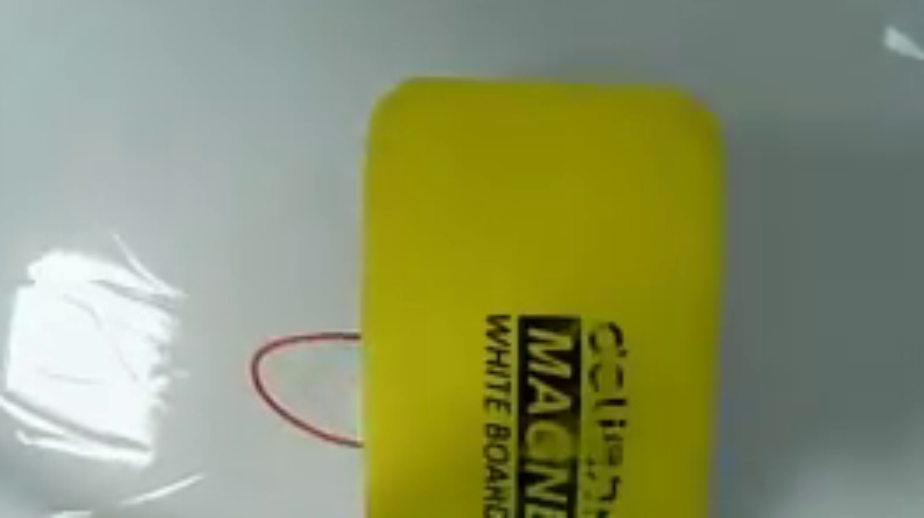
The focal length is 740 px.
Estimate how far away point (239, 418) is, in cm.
14.7
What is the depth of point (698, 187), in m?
0.091
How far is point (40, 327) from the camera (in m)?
0.143
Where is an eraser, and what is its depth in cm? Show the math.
Pixel: (540, 313)
Endpoints: (361, 428), (707, 441)
Apparent size = √((707 - 361)² + (441 - 428)²) = 346 px
Real size ≈ 4.3 cm
Depth = focal length · real size / apparent size = 740 · 4.3 / 346 = 9.2 cm
